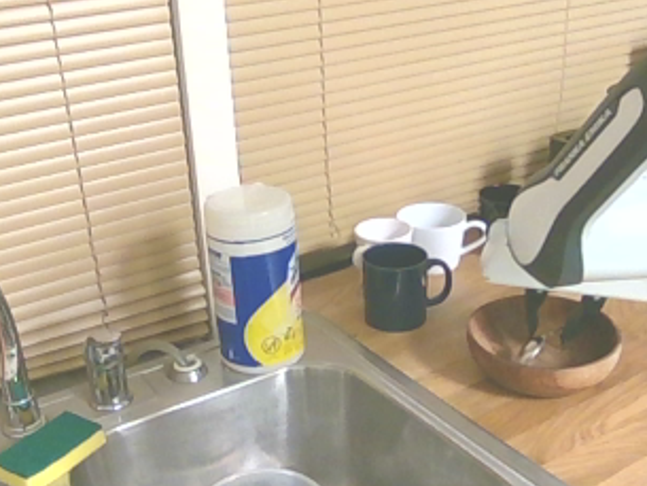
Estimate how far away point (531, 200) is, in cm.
70.6
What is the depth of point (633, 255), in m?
0.69
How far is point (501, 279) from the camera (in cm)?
90.9
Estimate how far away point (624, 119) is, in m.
0.59
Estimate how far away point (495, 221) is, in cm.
87.3
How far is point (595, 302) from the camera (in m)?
0.92
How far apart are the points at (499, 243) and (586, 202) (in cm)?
23.6
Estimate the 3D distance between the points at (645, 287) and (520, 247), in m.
0.25
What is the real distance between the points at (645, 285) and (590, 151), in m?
0.32
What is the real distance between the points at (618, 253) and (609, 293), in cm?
22.6
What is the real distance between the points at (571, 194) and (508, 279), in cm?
26.5
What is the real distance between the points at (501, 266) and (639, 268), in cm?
20.3
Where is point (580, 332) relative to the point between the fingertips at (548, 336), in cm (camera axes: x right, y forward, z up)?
2.6, -3.1, 0.8
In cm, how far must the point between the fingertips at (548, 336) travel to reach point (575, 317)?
4.8
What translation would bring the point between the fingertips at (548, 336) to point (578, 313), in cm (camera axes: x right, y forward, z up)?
2.0, -4.2, 3.0
